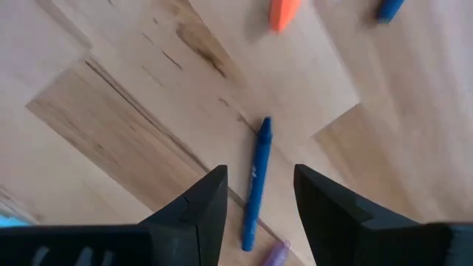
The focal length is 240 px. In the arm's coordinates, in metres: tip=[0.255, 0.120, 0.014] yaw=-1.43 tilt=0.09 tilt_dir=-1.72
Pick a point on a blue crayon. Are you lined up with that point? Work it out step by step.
Blue crayon: pixel (264, 134)
Where the gripper would land: (256, 150)
Offset right in the image ≈ 0.005 m
Offset up in the image ≈ 0.009 m
Image right, in the arm's axes = (cos(yaw), sin(yaw)) = (cos(-1.43), sin(-1.43)) = (0.140, -0.990)
Image up, in the arm's axes = (-sin(yaw), cos(yaw)) = (0.990, 0.140)
Move = offset right · image right + offset up · image up = 0.005 · (0.140, -0.990) + 0.009 · (0.990, 0.140) = (0.010, -0.004) m
Target = tip + move = (0.255, 0.120) + (0.010, -0.004) = (0.265, 0.116) m
Distance to move = √(0.010² + (-0.004)²) = 0.011 m
Lined up (within 0.02 m)? 0.011 < 0.02, so yes
